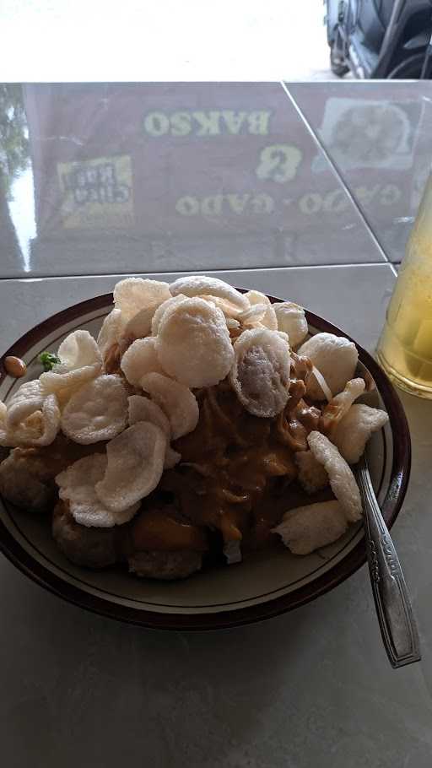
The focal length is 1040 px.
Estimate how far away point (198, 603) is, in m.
0.51
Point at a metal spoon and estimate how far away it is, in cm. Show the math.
Position in the image: (386, 580)
Edge pixels: (361, 458), (407, 662)
Size in the image = √((407 − 361)² + (662 − 458)²) = 209 px
Actual size ≈ 10.3 cm
Depth = focal length × actual size / size in the image = 1040 × 10.3 / 209 = 51.3 cm
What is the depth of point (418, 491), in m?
0.62
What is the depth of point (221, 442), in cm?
55.5
